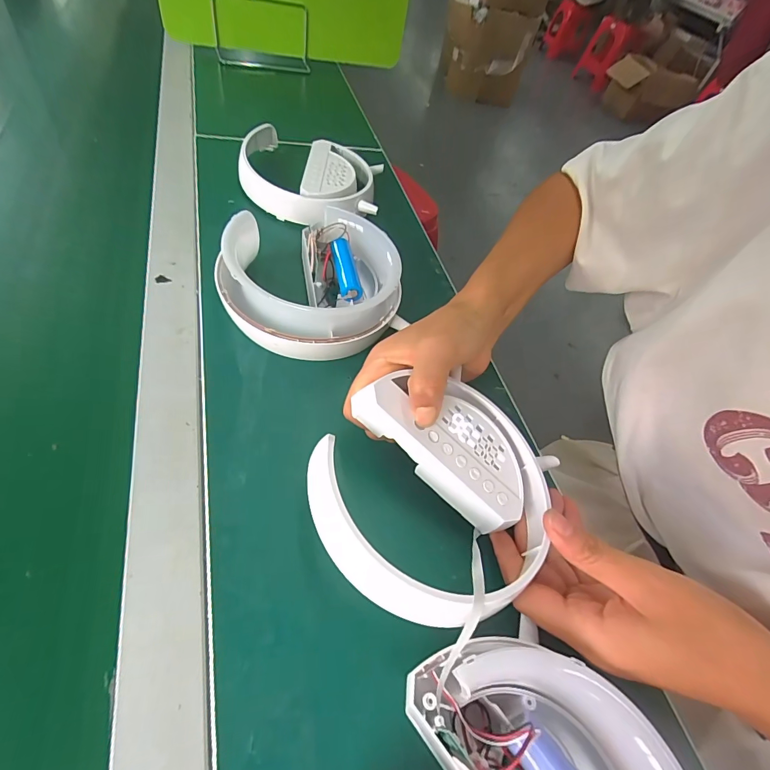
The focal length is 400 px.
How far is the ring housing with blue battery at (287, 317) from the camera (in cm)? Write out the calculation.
Endpoints: (215, 283), (401, 284)
Physical span ≈ 16.2 cm
Span in the image = sqrt((401 - 215)^2 + (284 - 283)^2) = 186 px
Depth = focal length * physical span / span in the image = 400 * 16.2 / 186 = 34.8 cm
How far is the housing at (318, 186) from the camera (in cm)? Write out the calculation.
Endpoints: (237, 168), (376, 207)
Physical span ≈ 16.4 cm
Span in the image = sqrt((376 - 237)^2 + (207 - 168)^2) = 144 px
Depth = focal length * physical span / span in the image = 400 * 16.4 / 144 = 45.6 cm
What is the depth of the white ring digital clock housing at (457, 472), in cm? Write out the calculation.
Endpoints: (453, 378), (453, 629)
Physical span ≈ 15.4 cm
Span in the image = 629 - 378 = 251 px
Depth = focal length * physical span / span in the image = 400 * 15.4 / 251 = 24.5 cm
